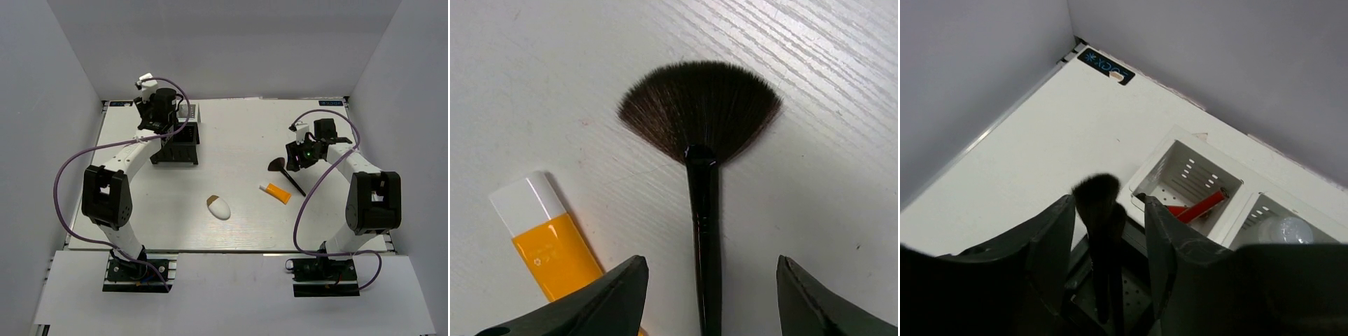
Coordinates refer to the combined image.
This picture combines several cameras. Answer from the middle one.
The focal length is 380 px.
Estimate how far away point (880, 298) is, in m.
0.20
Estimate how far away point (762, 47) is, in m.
0.18
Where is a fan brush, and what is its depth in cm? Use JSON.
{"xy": [705, 227], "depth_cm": 19.6}
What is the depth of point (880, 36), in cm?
16.9
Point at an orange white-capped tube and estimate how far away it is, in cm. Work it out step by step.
Pixel: (553, 248)
Endpoints: (518, 252), (571, 220)
Size in the image = √((571 - 518)² + (252 - 220)²) = 62 px
Real size ≈ 3.4 cm
Distance = focal length · real size / size in the image = 380 · 3.4 / 62 = 20.8 cm
